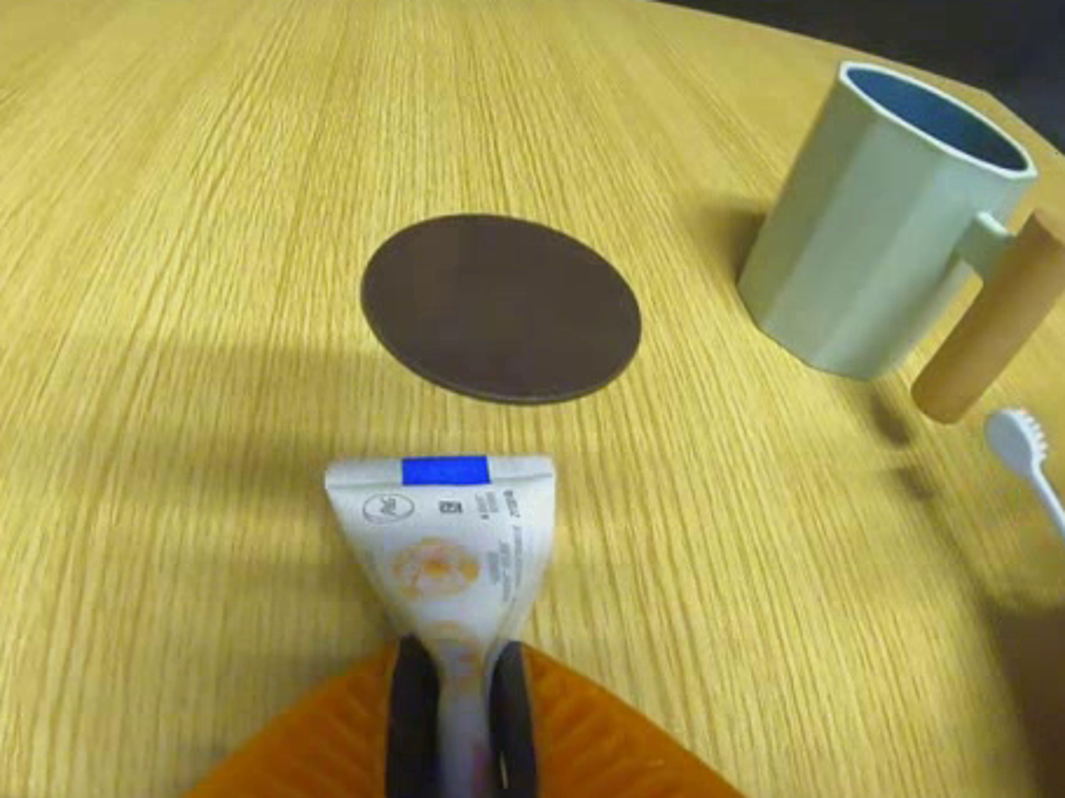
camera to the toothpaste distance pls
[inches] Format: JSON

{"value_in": 5.2}

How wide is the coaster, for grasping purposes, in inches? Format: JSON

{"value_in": 3.5}

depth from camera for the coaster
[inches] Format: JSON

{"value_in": 9.1}

